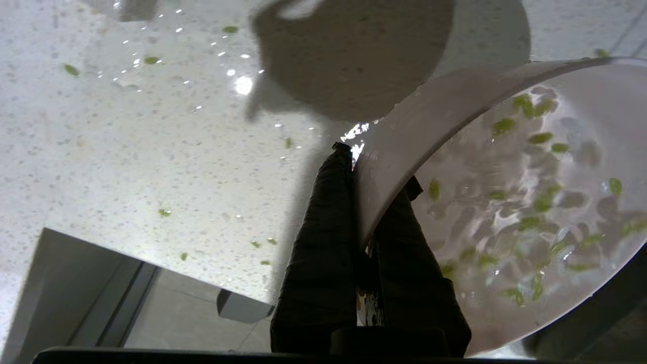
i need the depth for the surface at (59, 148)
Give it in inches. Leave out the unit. 8.2
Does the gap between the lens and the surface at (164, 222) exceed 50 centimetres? No
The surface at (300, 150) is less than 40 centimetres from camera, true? Yes
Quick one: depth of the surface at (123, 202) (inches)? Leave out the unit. 9.2
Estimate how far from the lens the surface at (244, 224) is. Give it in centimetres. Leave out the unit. 25.9
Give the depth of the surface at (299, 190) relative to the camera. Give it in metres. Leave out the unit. 0.253
